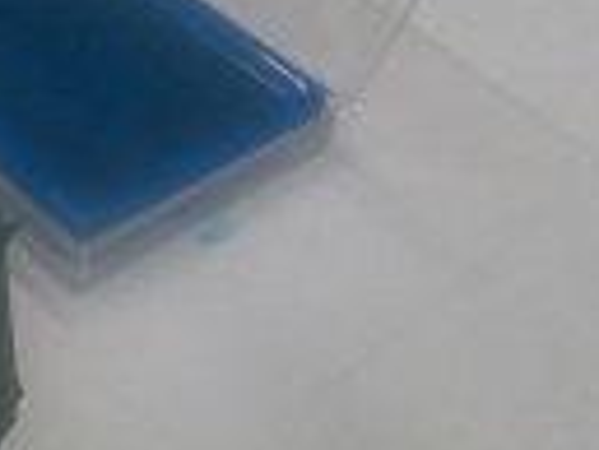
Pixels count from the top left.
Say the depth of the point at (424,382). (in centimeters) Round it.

22

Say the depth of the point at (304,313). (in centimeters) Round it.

22

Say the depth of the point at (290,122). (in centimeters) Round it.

25

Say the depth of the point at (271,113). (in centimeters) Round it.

25

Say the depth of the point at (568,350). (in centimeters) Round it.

24

